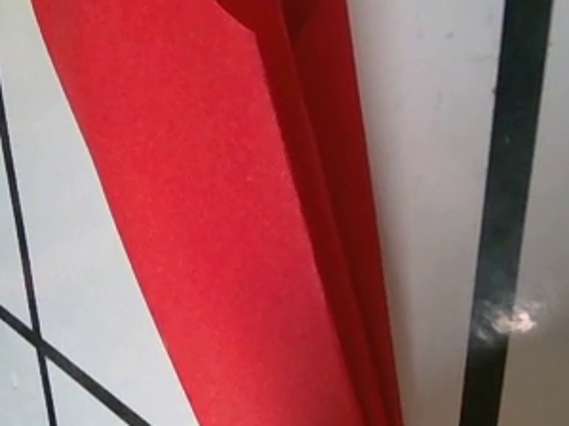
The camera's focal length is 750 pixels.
Question: At what distance from the camera does the red layers at column 217, row 193 appear? Report lengths in m.
Answer: About 0.082 meters.

Question: I'd like the distance from the camera to the point at column 117, row 244. Report lengths in m.
Answer: About 0.114 meters.

Question: What's the distance from my viewpoint to the point at column 278, row 299? Report lengths in m.
Answer: About 0.079 meters.

Question: Give me the depth of the point at column 12, row 231. Report lengths in m.
Answer: About 0.145 meters.

Question: Which has the larger distance to the camera, the point at column 254, row 419 or the point at column 440, row 291?
Answer: The point at column 254, row 419.

Question: Tell me how far into the scene the point at column 507, row 347 sits, measured from the camera. Report lengths in m.
Answer: About 0.064 meters.

Question: What's the camera's distance to the point at column 294, row 326? Report lengths in m.
Answer: About 0.078 meters.

